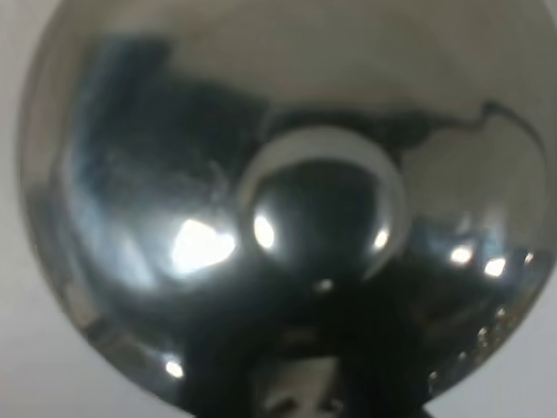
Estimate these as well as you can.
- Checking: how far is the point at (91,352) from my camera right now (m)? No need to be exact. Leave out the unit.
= 0.19
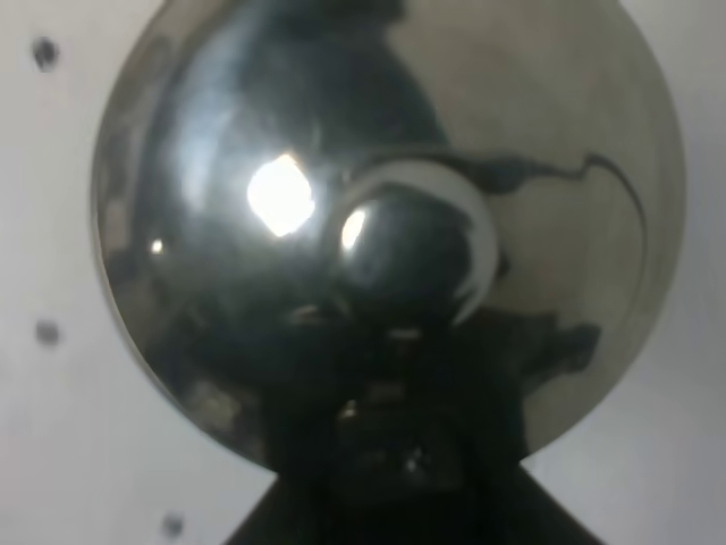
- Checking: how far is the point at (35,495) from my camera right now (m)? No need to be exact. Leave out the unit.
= 0.26
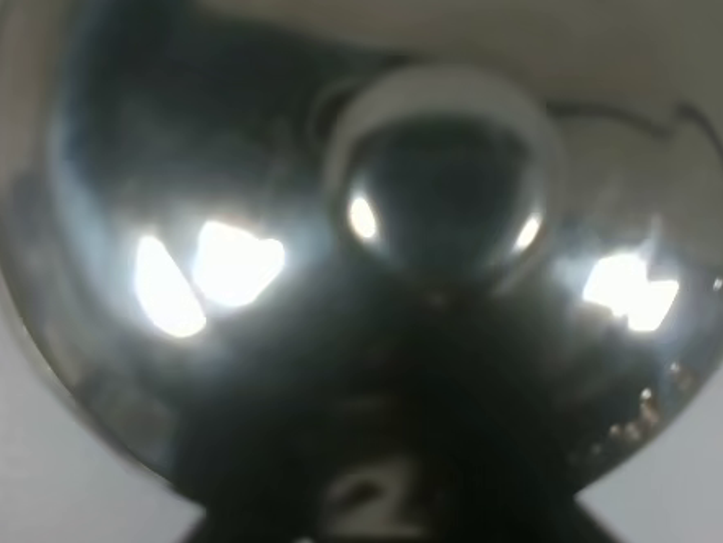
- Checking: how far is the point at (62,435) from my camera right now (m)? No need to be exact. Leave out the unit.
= 0.18
